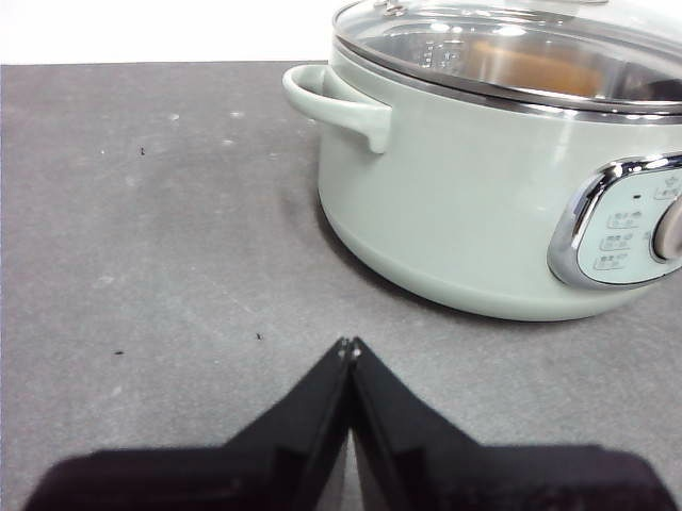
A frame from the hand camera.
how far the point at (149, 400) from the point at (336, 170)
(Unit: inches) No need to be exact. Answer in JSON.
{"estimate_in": 6}
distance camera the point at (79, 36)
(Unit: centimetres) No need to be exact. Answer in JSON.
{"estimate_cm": 61}
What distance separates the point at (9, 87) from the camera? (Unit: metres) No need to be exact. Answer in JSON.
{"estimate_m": 0.54}
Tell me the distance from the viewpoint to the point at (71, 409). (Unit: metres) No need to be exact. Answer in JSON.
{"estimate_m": 0.23}
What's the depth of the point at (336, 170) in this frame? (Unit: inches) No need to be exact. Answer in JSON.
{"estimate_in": 11}
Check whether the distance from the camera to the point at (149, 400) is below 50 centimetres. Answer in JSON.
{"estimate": true}
